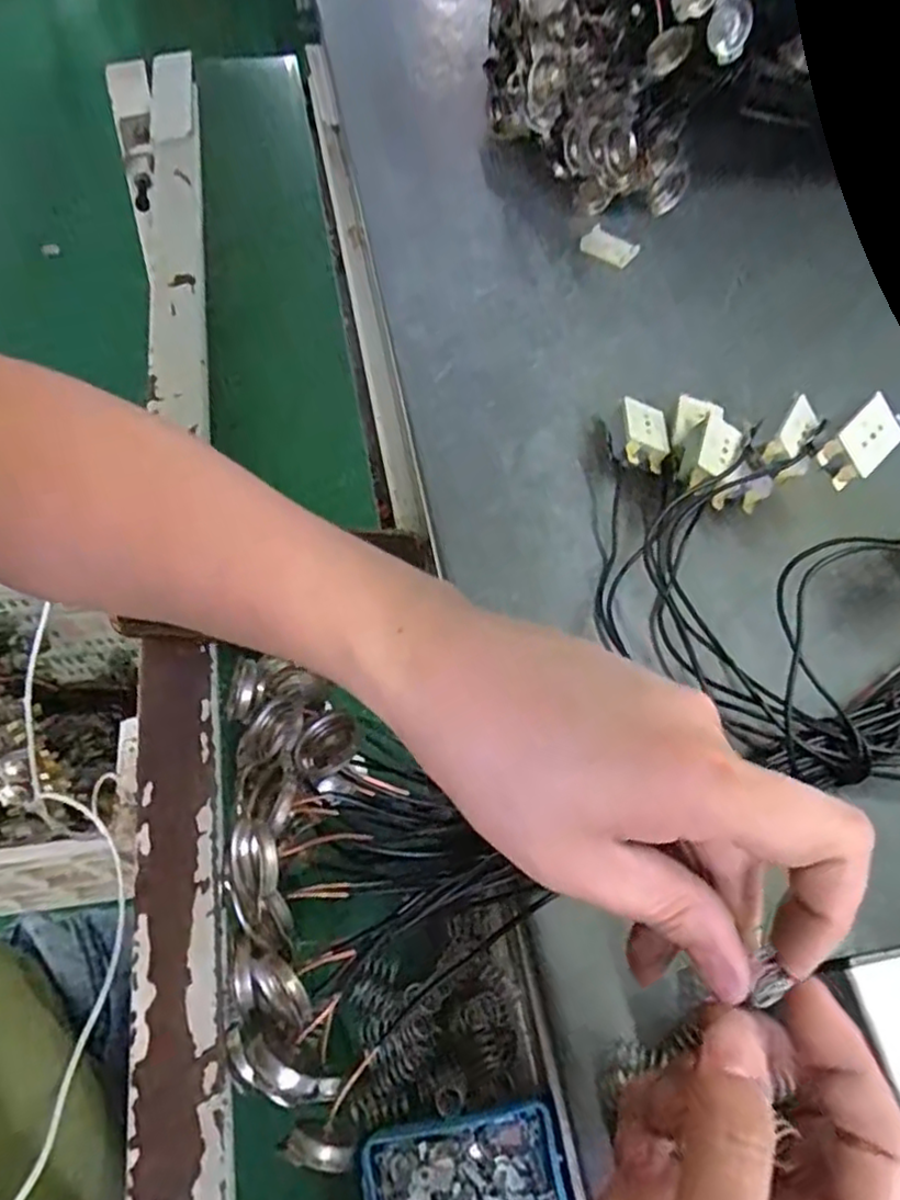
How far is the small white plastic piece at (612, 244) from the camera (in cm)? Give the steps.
Edge pixels: (583, 235), (632, 261)
Physical size ~ 4.3 cm
Apparent size = sqrt((632 - 583)**2 + (261 - 235)**2) = 55 px
Focal length ~ 710 px
Distance from the camera = focal length * physical size / apparent size = 710 * 4.3 / 55 = 55.5 cm
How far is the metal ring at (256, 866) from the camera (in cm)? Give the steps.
Edge pixels: (252, 821), (248, 928)
Physical size ~ 3.4 cm
Apparent size = sqrt((252 - 248)**2 + (928 - 821)**2) = 107 px
Distance from the camera = focal length * physical size / apparent size = 710 * 3.4 / 107 = 22.6 cm
